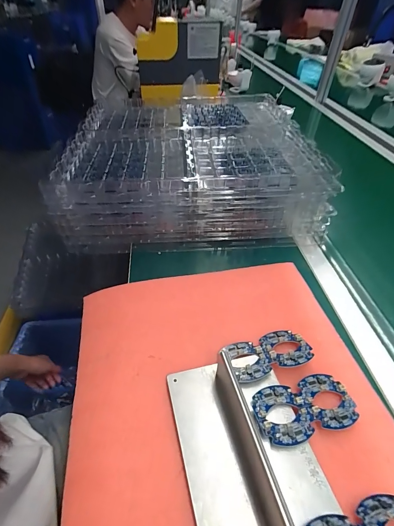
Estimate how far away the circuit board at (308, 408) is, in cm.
33.1
